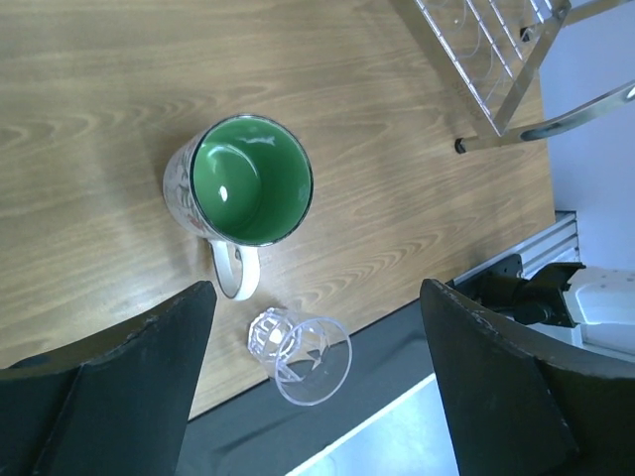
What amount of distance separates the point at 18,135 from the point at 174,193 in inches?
5.04

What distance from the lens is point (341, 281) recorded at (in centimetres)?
47.7

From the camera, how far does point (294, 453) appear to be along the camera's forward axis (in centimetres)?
44.9

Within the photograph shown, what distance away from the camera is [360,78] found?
47.6 cm

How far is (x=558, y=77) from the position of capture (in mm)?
700

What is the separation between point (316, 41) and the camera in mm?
440

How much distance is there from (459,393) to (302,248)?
34.5cm

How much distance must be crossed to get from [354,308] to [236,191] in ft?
0.693

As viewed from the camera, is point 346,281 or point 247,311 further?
point 346,281

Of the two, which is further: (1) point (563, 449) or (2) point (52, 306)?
(2) point (52, 306)

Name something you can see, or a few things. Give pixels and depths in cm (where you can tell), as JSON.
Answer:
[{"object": "clear glass", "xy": [303, 351]}, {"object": "mug", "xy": [249, 178], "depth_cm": 39.4}]

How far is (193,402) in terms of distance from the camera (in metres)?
0.389

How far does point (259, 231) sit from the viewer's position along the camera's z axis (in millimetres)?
350

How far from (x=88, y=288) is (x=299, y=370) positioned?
0.225m

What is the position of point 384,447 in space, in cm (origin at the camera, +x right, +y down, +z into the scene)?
(8.9, 28.8, 52.5)

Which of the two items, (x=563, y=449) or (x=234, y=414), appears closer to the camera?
(x=563, y=449)

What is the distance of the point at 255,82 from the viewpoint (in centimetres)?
40.5

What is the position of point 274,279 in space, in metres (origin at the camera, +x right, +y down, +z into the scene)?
(-0.050, 0.045, 0.428)
